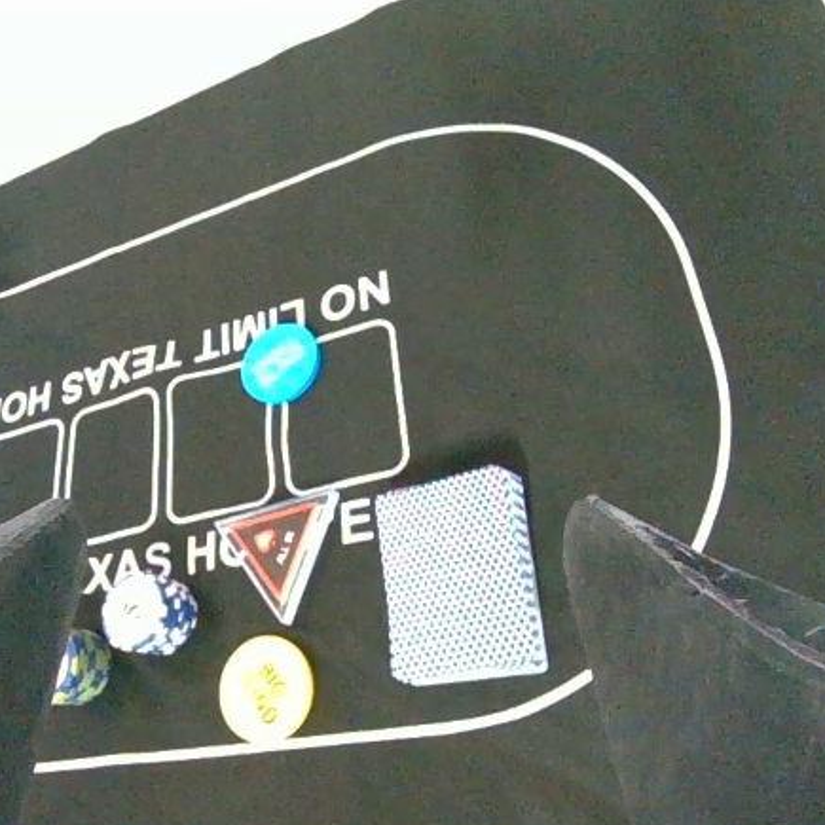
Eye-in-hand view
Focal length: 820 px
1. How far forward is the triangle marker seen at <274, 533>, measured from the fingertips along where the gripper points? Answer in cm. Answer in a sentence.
The approach-axis offset between the TCP and the triangle marker seen at <274, 533> is 14.5 centimeters.
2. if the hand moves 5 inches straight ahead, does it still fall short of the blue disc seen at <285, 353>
yes
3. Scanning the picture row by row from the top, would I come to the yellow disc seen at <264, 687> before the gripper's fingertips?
No.
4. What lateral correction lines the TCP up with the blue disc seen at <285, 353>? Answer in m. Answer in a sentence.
The side-to-side move that centers the gripper on the blue disc seen at <285, 353> is 0.021 meters left.
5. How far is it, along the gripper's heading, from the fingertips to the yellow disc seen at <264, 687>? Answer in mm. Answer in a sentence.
The approach depth from the fingertips to the yellow disc seen at <264, 687> is about 73 millimeters.
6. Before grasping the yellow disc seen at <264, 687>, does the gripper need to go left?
yes
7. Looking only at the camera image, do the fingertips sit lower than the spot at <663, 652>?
No.
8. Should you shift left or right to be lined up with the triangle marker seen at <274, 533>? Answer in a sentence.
Relative to my fingers, the triangle marker seen at <274, 533> is on my left.
